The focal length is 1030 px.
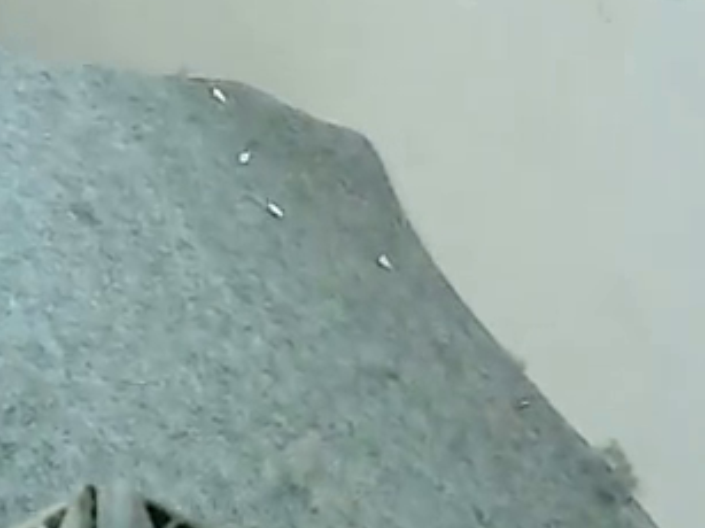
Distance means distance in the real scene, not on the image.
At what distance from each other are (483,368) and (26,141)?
9.79 inches

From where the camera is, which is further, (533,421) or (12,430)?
(533,421)

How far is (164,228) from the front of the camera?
0.443 metres

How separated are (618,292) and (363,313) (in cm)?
13.0

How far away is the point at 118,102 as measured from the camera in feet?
1.642

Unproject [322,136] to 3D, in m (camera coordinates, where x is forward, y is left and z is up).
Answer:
(0.596, 0.017, 0.072)

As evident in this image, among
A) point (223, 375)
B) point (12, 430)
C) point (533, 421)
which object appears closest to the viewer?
point (12, 430)

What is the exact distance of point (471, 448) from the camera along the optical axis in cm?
46.5

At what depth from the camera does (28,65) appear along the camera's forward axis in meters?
0.475

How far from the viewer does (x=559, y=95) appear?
55.4cm

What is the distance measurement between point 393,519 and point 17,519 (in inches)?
6.24

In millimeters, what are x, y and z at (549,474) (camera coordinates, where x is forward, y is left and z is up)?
(489, -91, -97)

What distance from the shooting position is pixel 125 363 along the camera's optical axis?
0.360 meters

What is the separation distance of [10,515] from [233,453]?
98 mm

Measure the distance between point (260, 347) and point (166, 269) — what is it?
0.050 metres

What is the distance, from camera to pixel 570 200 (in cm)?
55.0

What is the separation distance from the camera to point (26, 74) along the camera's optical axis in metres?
0.468

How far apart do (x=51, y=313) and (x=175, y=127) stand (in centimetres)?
18.4

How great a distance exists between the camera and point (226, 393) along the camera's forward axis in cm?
38.5

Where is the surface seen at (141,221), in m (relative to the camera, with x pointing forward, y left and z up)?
(0.437, 0.090, 0.018)

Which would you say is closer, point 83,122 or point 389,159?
point 83,122

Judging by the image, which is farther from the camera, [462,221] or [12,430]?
[462,221]

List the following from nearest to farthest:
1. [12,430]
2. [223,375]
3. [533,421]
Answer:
[12,430] → [223,375] → [533,421]
